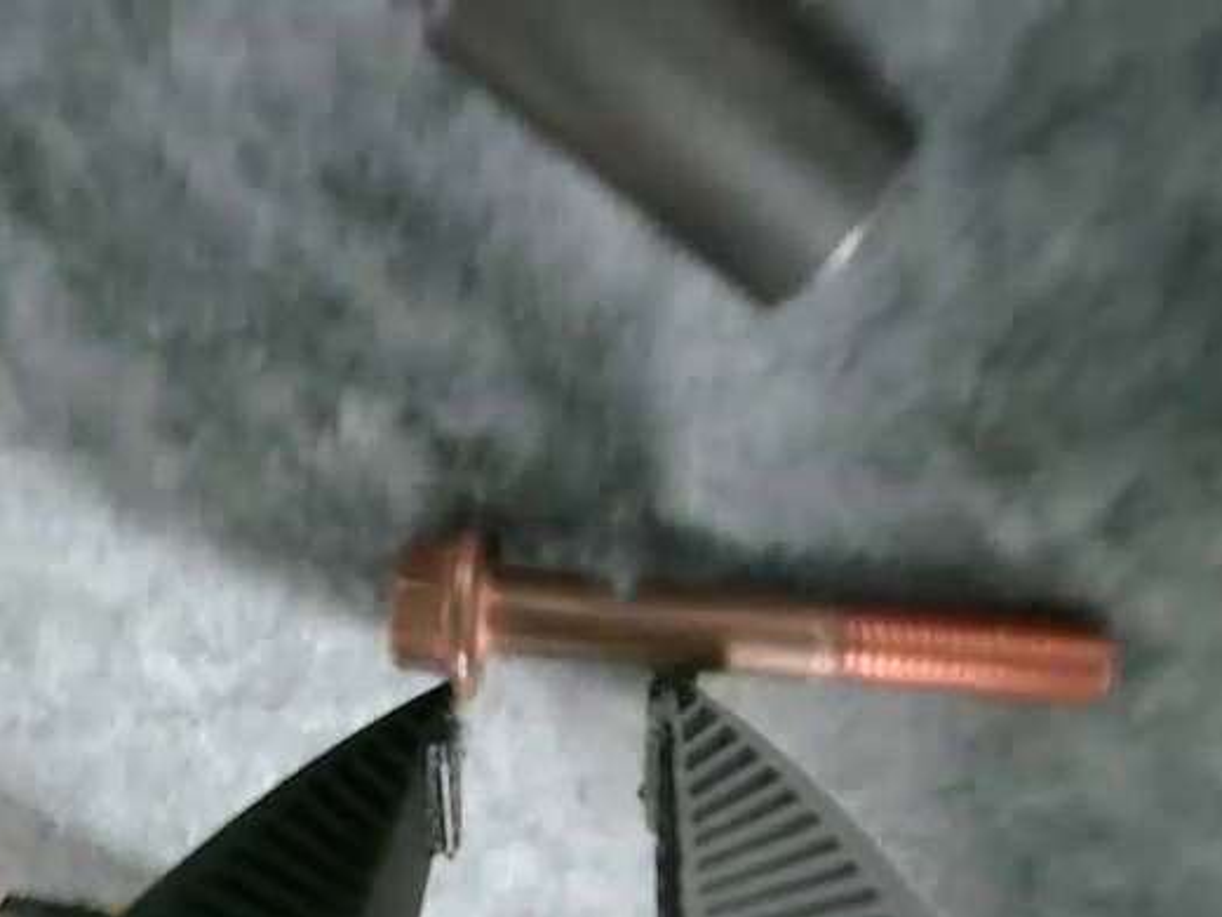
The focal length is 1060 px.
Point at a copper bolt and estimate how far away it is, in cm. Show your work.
Pixel: (722, 638)
Edge pixels: (390, 607), (1081, 623)
Size in the image = √((1081 − 390)² + (623 − 607)²) = 691 px
True size ≈ 7.4 cm
Depth = focal length × true size ÷ size in the image = 1060 × 7.4 ÷ 691 = 11.4 cm
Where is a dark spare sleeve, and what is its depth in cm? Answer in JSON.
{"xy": [675, 106], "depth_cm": 7.8}
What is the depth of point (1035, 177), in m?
0.087
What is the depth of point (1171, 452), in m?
0.098
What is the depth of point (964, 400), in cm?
10.0
